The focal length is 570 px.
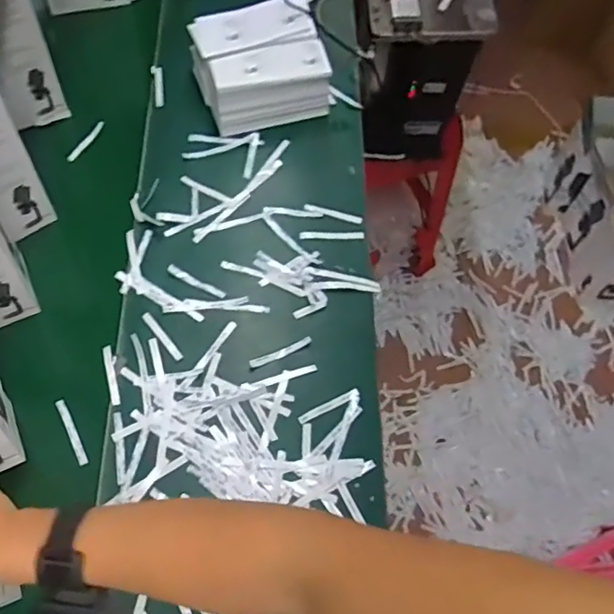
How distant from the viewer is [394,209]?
1747 millimetres

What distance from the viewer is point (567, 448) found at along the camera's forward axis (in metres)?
1.480

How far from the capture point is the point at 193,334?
2.525 ft

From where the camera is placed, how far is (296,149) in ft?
3.134

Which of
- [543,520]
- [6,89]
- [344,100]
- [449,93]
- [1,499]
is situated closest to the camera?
[1,499]

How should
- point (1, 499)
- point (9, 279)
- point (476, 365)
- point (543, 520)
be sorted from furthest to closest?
point (476, 365)
point (543, 520)
point (9, 279)
point (1, 499)

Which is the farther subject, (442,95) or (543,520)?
(543,520)

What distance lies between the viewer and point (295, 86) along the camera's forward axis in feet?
3.172

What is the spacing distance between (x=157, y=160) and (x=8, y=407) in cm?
46.5

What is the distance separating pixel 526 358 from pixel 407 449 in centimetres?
42.2

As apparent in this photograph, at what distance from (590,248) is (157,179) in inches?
49.17

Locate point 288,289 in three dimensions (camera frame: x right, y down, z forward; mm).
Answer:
(-30, -21, 822)

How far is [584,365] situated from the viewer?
1610 millimetres

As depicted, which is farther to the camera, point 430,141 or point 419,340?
point 419,340

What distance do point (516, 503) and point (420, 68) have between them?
98.3 cm

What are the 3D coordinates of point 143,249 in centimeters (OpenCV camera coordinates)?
(-24.2, -8.1, 83.3)

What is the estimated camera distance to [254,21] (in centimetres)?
97.2

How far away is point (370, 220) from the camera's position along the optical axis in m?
1.773

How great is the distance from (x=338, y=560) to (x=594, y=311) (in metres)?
1.601

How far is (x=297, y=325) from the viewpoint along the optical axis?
0.792 m

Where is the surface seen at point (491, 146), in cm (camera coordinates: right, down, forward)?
(54.5, -47.1, 195.3)

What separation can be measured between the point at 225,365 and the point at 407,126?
0.762 meters

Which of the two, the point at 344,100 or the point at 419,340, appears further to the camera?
the point at 419,340
